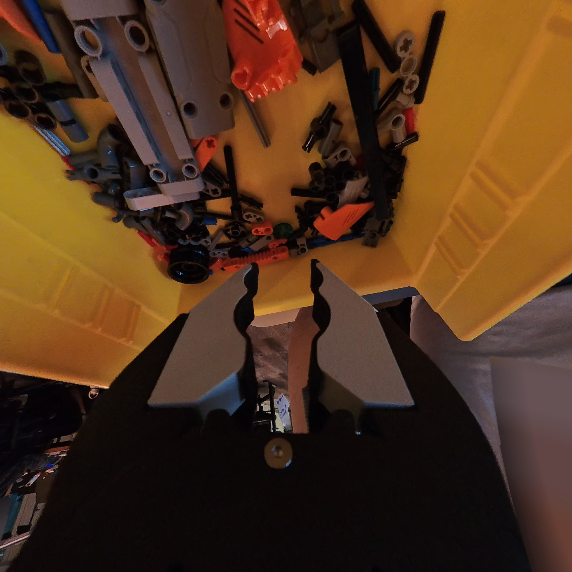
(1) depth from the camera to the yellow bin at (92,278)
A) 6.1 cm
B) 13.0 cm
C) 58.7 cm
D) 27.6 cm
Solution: B) 13.0 cm
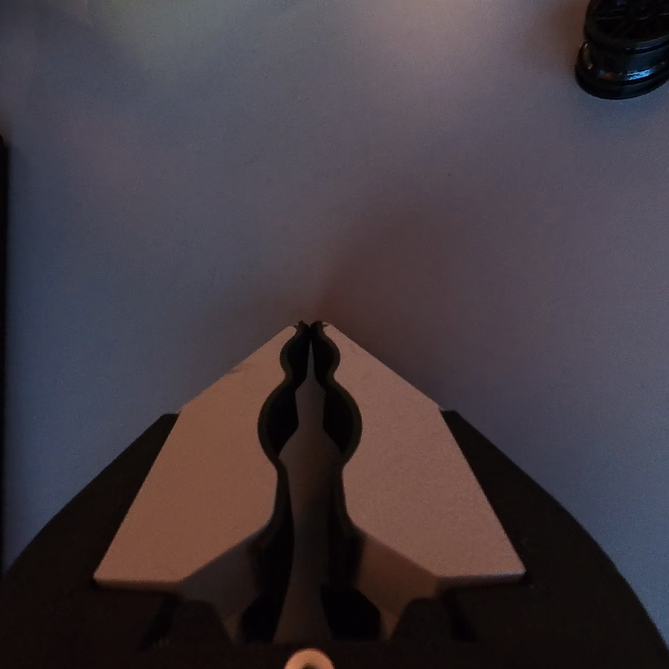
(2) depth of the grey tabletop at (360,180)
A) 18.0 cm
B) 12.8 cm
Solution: A) 18.0 cm
